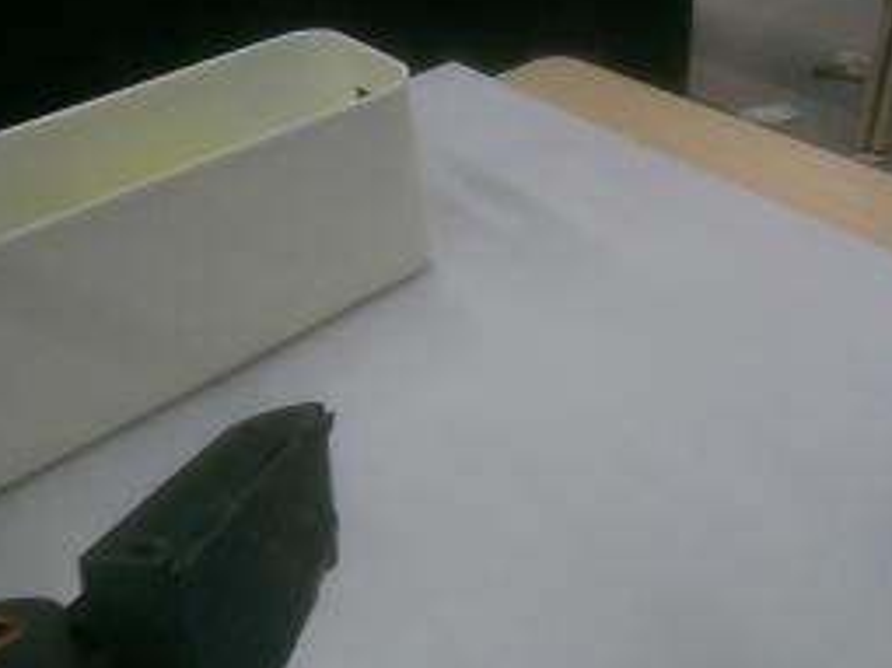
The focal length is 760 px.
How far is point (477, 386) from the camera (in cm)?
32.2
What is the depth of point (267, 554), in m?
0.077
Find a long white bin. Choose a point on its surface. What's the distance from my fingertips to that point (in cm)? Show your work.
Where the fingertips would meet: pixel (611, 435), depth ≈ 11.2 cm
Long white bin: pixel (82, 260), depth ≈ 26.7 cm
Ahead = object depth − fingertip depth = 26.7 − 11.2 = 15.5 cm
Right of the fingertips ≈ -17.5 cm
Down from the fingertips ≈ -5.3 cm
Straight-line distance = √(ahead² + right² + down²) = √(15.5² + (-17.5)² + (-5.3)²) = 24.0 cm
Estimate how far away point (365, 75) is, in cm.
35.4
